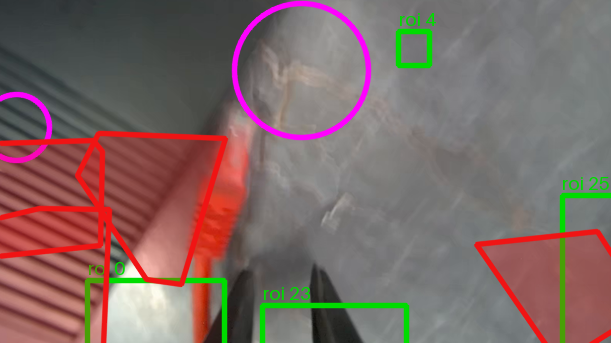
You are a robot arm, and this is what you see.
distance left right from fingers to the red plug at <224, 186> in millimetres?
Left by 18 millimetres.

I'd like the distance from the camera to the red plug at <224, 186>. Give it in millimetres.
87 millimetres.

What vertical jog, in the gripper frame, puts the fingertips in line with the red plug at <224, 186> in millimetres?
Up by 35 millimetres.

